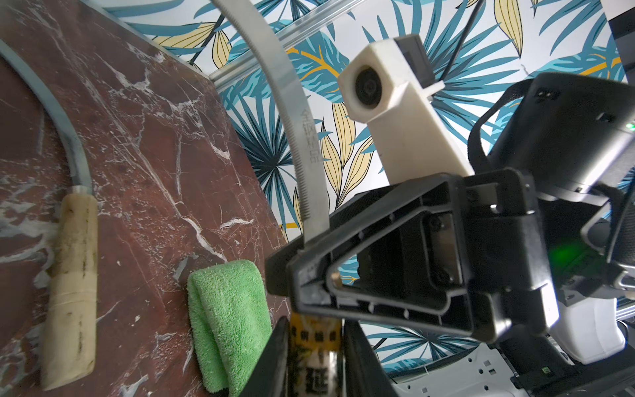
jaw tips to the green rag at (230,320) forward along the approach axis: 102 mm
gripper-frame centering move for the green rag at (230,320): left by 96 mm / down by 138 mm
